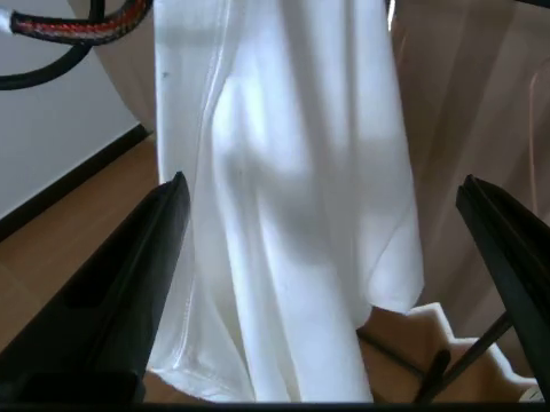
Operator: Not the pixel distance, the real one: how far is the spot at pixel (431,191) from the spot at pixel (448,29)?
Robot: Going straight from the spot at pixel (431,191) to the spot at pixel (448,29) covers 39.9cm.
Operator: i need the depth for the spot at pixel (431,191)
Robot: In this image, the depth of the spot at pixel (431,191) is roughly 89.6cm.
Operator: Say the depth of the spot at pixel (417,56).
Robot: The camera is separated from the spot at pixel (417,56) by 68.0cm.
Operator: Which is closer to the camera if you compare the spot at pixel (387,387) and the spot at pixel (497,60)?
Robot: The nearer to the camera, of the spot at pixel (387,387) and the spot at pixel (497,60), is the spot at pixel (497,60).
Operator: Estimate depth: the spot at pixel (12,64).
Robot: The spot at pixel (12,64) appears at a camera distance of 152.3cm.
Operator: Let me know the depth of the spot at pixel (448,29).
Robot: In this image, the depth of the spot at pixel (448,29) is roughly 61.3cm.
